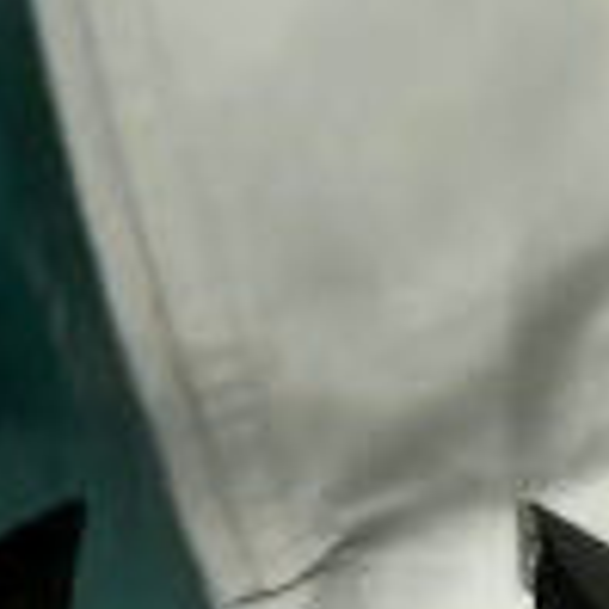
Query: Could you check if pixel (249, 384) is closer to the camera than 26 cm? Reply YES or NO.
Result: YES.
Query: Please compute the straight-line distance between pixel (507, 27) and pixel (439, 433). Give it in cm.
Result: That's roughly 5.2 cm.
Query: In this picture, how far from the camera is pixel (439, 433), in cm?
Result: Roughly 18.0 cm from the viewpoint.
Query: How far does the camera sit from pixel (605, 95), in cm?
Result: Pixel (605, 95) sits about 16.1 cm away.
